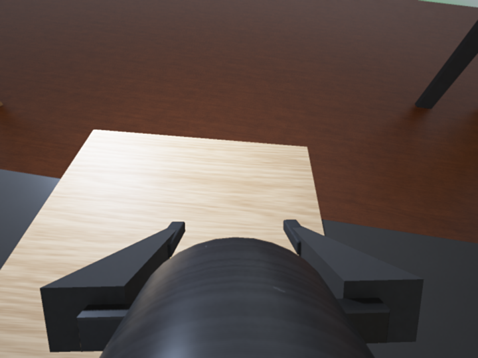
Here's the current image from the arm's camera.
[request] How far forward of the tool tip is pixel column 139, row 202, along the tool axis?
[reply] 0.168m
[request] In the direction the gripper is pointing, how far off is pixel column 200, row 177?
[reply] 0.205m
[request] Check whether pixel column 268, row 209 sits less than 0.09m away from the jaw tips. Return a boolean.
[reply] false
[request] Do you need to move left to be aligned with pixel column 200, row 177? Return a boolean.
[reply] true
